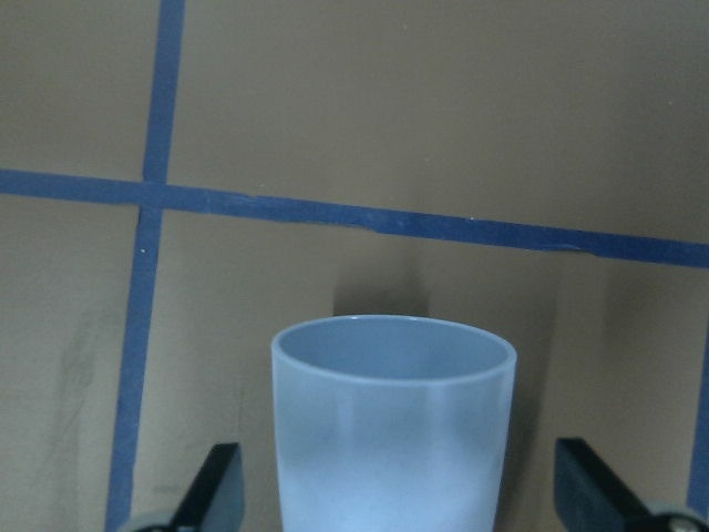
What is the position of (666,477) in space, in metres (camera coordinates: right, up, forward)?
(0.129, -0.087, 0.212)

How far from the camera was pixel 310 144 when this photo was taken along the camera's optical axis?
0.21m

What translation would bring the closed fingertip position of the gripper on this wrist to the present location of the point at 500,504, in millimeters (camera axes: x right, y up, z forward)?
(47, -40, 52)

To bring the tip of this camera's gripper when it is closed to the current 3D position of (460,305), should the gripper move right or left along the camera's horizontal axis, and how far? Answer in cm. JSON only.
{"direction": "right", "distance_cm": 3.0}

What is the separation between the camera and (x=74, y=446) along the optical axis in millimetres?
210

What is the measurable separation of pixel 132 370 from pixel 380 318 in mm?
104

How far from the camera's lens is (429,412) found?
13.6 cm

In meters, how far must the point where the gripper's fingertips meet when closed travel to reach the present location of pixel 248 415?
0.07

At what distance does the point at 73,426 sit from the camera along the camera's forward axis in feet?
0.69

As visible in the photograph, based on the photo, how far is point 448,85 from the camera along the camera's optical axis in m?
0.21

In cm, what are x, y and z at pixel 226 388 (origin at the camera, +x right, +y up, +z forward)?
(-5.3, -4.9, 21.0)

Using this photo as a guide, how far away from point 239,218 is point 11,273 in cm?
9.6

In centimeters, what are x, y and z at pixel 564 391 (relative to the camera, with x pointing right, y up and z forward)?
(8.6, -5.1, 21.1)

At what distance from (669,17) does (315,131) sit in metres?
0.15

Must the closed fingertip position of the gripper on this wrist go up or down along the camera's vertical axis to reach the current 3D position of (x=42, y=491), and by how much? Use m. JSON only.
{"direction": "down", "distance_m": 0.034}

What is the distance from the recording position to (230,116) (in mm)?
209

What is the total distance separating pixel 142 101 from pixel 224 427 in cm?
13.7

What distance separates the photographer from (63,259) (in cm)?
20.9

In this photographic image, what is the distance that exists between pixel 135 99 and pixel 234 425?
139 mm

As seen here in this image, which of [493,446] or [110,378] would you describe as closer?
[493,446]

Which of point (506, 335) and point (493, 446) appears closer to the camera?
point (493, 446)

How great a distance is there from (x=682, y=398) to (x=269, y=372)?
17.1 cm

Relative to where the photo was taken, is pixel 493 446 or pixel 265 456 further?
pixel 265 456

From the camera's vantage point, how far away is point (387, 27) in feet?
0.69

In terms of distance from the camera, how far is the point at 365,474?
139mm
